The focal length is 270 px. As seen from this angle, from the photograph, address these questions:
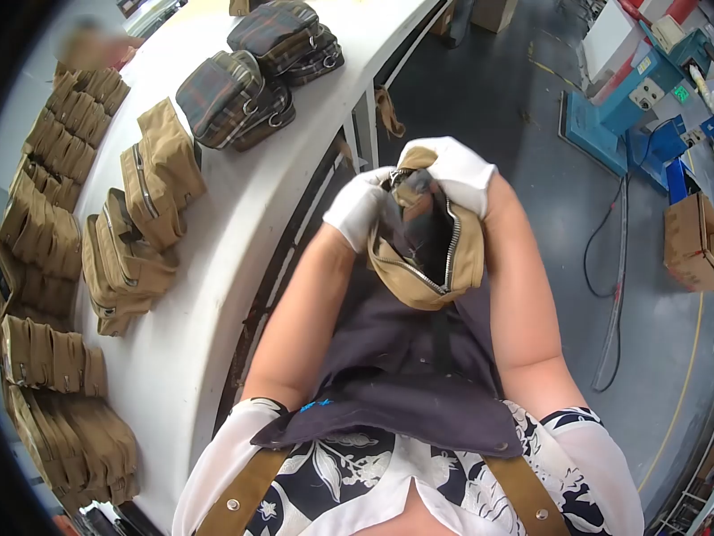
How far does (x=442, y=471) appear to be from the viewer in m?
0.171

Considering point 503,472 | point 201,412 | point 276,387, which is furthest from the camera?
point 201,412

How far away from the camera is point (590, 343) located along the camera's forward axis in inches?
40.34

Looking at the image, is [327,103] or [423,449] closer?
[423,449]

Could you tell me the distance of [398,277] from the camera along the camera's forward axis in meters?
0.290

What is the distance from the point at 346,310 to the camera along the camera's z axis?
57.7 cm

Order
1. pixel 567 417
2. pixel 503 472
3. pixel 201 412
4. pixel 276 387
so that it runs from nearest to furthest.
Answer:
1. pixel 503 472
2. pixel 567 417
3. pixel 276 387
4. pixel 201 412

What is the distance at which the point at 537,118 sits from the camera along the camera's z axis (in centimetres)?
130.5

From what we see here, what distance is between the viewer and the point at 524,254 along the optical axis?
0.245 metres

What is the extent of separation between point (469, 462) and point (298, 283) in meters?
0.261

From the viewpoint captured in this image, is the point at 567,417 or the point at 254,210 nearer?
the point at 567,417

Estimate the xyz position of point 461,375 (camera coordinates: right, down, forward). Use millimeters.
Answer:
(180, 190, 427)

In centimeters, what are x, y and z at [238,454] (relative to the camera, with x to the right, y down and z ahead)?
(-11.0, 16.1, 18.3)

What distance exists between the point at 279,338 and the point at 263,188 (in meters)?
0.216

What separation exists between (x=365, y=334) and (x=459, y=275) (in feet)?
0.947

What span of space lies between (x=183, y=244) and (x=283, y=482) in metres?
0.377

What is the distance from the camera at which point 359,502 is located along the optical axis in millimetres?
147

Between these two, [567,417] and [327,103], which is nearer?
[567,417]

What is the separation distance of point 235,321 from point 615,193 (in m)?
2.131

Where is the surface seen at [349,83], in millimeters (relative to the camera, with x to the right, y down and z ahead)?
(-23, -324, 405)

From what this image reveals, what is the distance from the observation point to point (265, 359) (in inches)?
12.07

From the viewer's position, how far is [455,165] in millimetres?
241

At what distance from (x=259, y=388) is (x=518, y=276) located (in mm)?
319
